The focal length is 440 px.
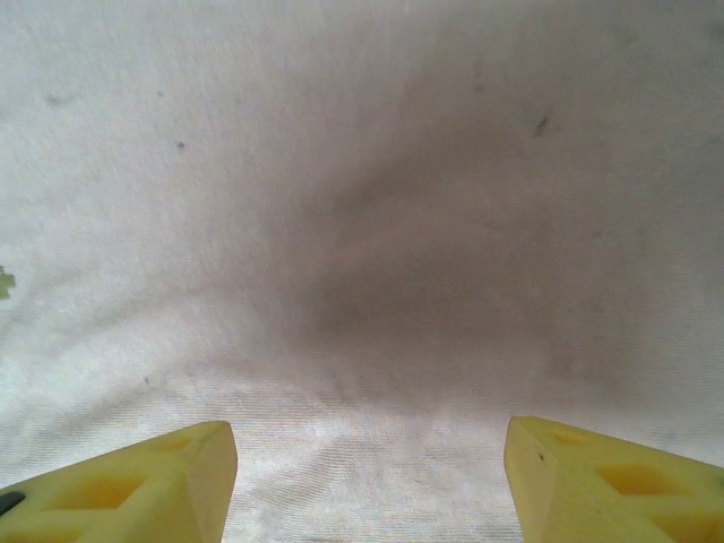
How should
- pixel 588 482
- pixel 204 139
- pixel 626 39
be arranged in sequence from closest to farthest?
pixel 588 482 → pixel 626 39 → pixel 204 139

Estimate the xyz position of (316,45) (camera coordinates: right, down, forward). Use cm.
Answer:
(-1.3, -5.9, 11.4)

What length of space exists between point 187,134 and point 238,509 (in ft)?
0.366

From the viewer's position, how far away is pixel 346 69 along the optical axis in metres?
0.113

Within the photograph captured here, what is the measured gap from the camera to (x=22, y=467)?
0.145 meters

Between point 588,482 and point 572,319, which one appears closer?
point 588,482

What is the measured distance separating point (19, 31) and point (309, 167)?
9.6 cm

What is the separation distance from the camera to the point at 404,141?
0.113 m

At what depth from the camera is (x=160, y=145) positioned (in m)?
0.124

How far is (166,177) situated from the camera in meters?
0.125

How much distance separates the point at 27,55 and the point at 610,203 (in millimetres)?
167

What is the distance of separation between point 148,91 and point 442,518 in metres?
0.145

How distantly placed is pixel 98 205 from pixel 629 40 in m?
0.147

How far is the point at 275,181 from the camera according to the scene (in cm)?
12.0

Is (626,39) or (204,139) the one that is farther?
(204,139)

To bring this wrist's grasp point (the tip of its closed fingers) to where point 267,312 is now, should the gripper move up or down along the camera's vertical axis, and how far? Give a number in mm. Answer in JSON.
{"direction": "up", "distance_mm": 24}

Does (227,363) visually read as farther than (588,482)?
Yes

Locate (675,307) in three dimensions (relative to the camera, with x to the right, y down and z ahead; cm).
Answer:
(7.5, 0.9, 10.6)

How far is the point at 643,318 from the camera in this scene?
10.8 cm

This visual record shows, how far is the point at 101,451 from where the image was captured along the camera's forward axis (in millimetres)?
139

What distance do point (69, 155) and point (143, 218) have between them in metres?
0.030

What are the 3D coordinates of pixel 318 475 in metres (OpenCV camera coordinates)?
(-0.014, 0.059, 0.127)

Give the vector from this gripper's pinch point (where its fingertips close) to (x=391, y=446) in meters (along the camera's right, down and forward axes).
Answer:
(0.006, 0.013, 0.029)

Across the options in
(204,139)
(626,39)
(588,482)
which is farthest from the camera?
(204,139)

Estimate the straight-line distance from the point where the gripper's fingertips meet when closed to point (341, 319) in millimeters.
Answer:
36

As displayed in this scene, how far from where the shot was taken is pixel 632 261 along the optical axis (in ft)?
0.350

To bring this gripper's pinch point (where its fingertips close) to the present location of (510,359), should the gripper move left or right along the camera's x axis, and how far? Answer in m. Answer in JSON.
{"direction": "right", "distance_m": 0.037}
